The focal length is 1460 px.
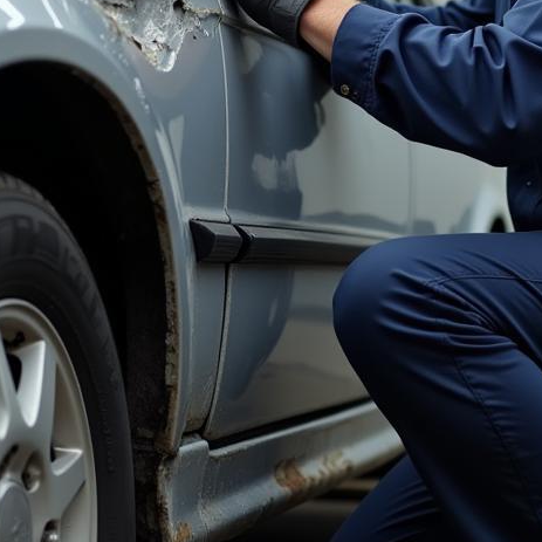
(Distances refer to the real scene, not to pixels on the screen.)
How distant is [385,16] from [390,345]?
42 cm

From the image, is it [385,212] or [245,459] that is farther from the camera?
[385,212]

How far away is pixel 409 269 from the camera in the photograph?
177 cm

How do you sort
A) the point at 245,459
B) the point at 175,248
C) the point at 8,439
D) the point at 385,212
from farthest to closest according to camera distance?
the point at 385,212, the point at 245,459, the point at 175,248, the point at 8,439

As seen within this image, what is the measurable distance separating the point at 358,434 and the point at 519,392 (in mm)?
927

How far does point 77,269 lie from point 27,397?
139mm

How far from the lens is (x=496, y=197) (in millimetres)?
3690

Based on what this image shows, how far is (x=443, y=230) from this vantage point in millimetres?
3051

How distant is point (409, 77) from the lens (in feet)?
5.92

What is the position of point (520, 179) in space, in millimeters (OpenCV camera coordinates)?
(357, -130, 2070)

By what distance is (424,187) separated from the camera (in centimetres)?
292

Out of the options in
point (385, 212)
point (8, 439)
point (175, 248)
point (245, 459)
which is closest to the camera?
point (8, 439)

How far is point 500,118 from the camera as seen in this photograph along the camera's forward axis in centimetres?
177

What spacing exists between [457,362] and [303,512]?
7.74ft

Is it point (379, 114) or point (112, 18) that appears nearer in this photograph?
point (112, 18)

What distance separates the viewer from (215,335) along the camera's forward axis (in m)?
1.82

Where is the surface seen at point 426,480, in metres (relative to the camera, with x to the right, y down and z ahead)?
(0.19, 0.26, 1.79)

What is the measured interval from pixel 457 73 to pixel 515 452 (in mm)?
463

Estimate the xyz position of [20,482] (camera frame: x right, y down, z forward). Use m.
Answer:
(-0.23, 0.19, 1.35)

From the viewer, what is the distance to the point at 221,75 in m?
1.80

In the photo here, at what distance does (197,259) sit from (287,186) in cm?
35

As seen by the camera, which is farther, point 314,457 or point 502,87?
point 314,457

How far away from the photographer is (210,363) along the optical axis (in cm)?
180
